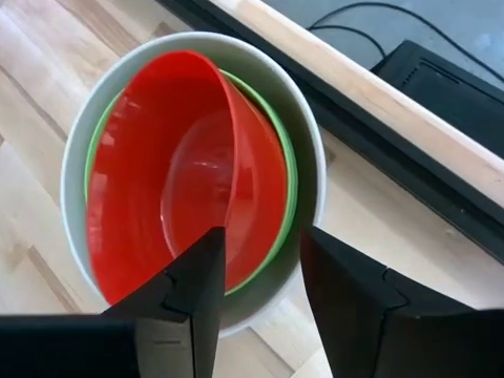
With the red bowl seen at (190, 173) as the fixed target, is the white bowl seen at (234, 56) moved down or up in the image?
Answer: Down.
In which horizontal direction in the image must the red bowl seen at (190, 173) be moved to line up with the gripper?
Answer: Right.
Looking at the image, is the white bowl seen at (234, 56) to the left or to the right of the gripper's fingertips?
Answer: Left.
